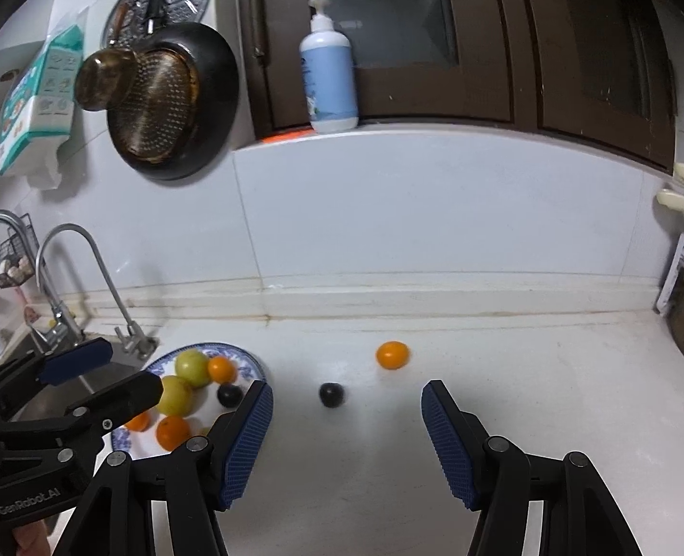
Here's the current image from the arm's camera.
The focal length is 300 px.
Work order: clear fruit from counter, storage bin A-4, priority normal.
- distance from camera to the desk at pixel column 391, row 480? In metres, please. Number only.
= 0.208
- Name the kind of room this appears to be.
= It appears to be a kitchen.
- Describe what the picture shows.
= Black gripper jaws with blue pads reach over a white surface holding an orange fruit, a dark round fruit and a patterned plate of mixed fruit, with a faucet and a hanging pan behind.
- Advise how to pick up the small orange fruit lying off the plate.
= Close the jaws gently around its sides so it is not squashed and does not roll away.
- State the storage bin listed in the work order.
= Bin A-4
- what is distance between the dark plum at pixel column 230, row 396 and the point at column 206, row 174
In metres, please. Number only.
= 0.280
